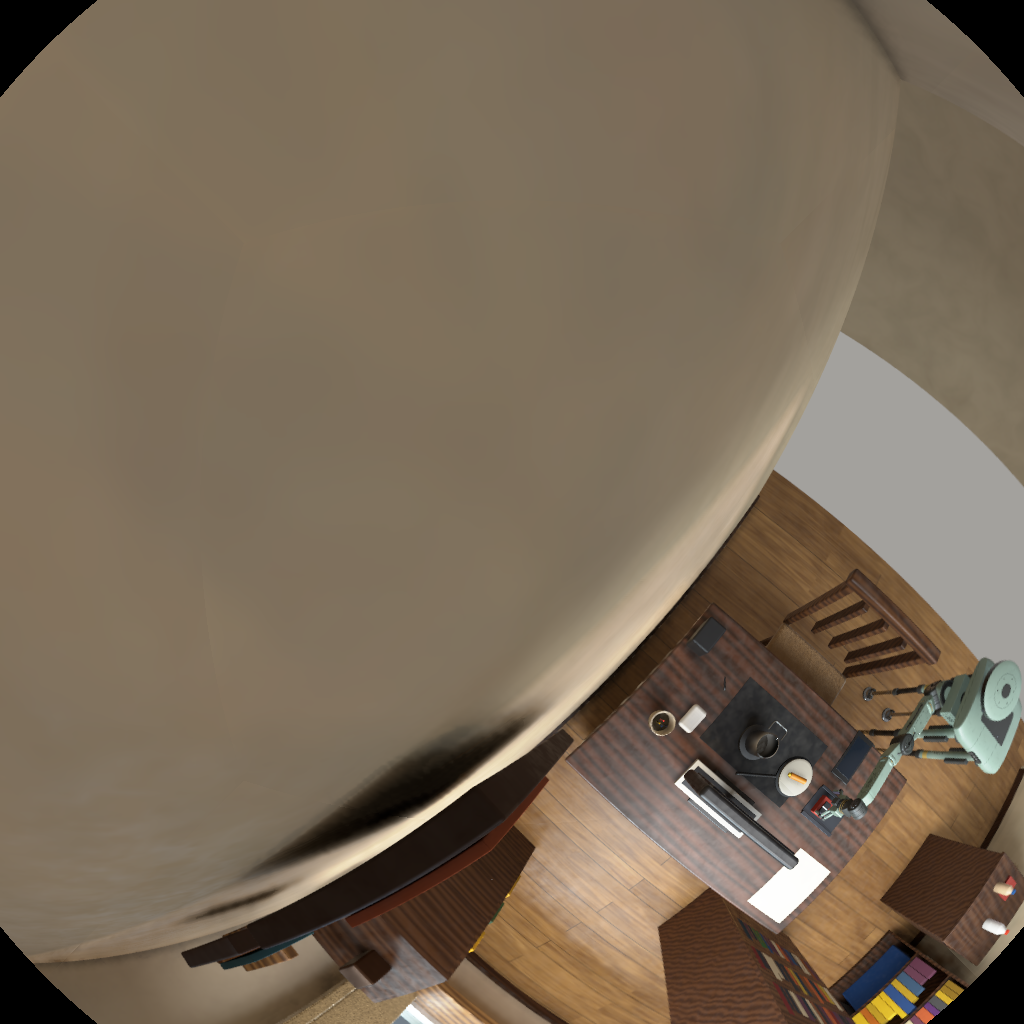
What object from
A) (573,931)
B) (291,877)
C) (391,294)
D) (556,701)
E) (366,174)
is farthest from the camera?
(573,931)

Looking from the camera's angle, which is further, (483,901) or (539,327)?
(483,901)

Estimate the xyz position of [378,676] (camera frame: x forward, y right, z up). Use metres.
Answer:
(0.172, -0.064, -0.079)

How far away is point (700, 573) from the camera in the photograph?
230.8cm

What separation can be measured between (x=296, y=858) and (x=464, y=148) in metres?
0.689

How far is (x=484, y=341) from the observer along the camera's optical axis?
9.8cm

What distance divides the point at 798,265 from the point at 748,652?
1.636m

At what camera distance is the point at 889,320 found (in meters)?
2.297

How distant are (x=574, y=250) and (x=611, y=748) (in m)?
1.739

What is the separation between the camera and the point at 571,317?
114 millimetres

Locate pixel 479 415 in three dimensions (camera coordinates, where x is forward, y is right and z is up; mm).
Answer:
(115, -10, 29)

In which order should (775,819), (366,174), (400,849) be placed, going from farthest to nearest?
(775,819), (400,849), (366,174)

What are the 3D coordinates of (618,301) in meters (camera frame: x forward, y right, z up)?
(0.124, 0.038, 0.075)

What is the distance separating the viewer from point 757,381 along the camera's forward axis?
0.361 m

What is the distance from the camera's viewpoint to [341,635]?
0.435ft

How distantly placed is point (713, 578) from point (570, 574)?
246.2cm

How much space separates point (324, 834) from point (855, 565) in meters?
3.180

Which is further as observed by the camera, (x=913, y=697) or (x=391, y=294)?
(x=913, y=697)

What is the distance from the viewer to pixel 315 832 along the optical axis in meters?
0.300

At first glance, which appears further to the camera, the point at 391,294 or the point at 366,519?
the point at 366,519

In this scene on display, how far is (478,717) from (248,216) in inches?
17.22

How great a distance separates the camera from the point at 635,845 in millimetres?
1718

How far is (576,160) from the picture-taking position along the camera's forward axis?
0.074 metres
